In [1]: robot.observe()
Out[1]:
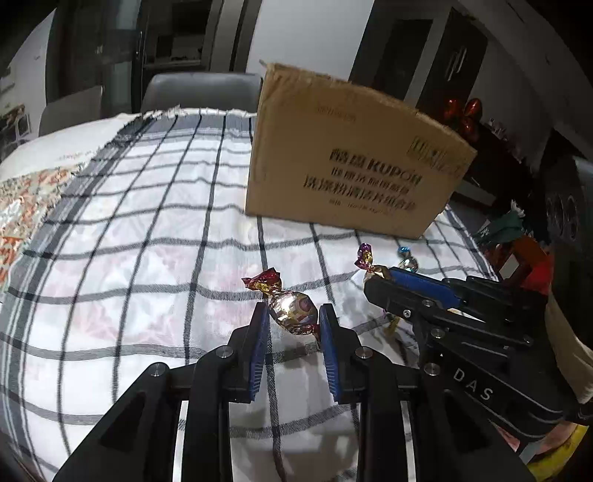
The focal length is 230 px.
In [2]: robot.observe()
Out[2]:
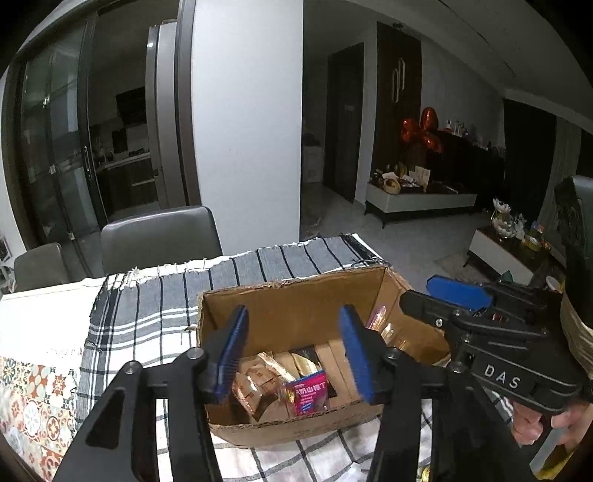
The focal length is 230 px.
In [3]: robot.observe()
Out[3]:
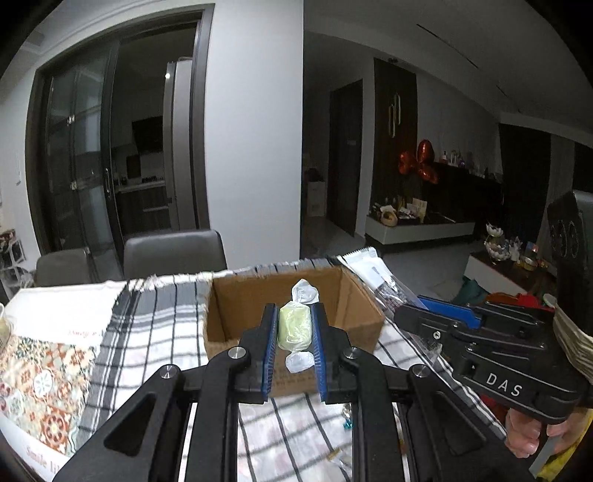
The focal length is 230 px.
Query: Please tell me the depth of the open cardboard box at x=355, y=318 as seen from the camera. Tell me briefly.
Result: 35.9 centimetres from the camera.
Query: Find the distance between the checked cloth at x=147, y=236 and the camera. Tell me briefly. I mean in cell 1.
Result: Approximately 19.0 centimetres.
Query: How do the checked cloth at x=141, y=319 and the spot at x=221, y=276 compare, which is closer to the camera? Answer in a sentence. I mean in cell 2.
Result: The checked cloth at x=141, y=319 is nearer.
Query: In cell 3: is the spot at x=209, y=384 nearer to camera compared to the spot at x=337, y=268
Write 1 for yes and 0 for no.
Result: 1
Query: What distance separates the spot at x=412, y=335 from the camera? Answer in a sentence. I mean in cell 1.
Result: It's about 17.2 centimetres away.
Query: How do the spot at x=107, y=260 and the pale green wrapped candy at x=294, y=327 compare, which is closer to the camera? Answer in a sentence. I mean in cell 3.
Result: The pale green wrapped candy at x=294, y=327 is closest.
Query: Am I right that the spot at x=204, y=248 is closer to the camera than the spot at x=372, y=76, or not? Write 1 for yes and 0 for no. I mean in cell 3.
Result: 1
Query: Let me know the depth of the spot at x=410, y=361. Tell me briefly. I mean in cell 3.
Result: Roughly 36.0 centimetres from the viewpoint.
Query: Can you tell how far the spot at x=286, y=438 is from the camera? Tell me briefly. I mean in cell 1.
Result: Estimated at 11.1 centimetres.
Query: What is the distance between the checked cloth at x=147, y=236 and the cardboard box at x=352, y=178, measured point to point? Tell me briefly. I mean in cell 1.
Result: approx 20.7 centimetres
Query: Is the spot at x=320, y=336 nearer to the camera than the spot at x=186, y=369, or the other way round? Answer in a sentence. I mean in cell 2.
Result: That would be the spot at x=186, y=369.
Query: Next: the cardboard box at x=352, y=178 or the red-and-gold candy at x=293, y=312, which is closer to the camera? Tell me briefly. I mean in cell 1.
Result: The red-and-gold candy, it seems.
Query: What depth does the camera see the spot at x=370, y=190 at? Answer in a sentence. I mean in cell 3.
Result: It's 242.6 centimetres away.
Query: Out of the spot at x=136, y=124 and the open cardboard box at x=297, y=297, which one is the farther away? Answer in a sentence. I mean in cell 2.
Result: The spot at x=136, y=124 is the more distant one.
